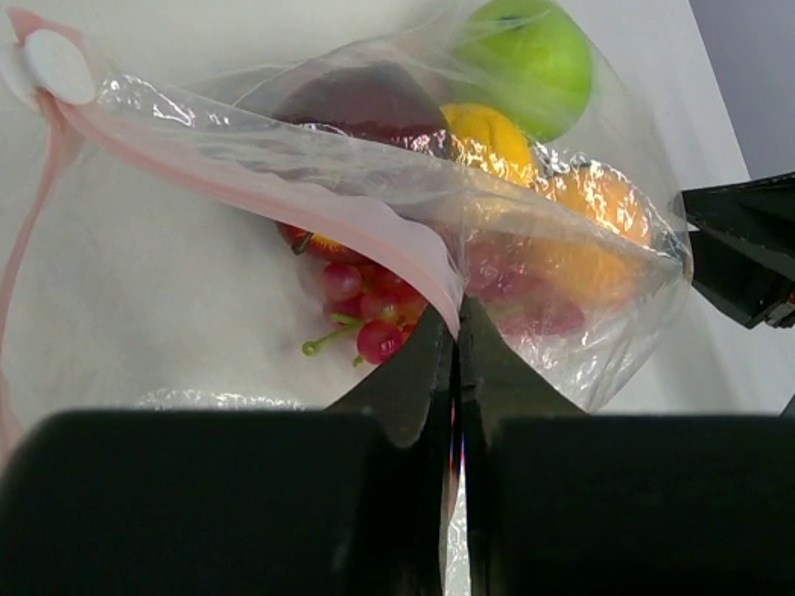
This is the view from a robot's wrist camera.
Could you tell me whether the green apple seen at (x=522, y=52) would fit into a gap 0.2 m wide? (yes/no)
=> Yes.
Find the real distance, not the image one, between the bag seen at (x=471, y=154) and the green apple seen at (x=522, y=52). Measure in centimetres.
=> It comes to 7.3 cm.
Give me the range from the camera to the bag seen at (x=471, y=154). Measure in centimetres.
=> Somewhere near 28.2 cm.
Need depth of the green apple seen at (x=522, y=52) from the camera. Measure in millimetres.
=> Somewhere near 316 mm.
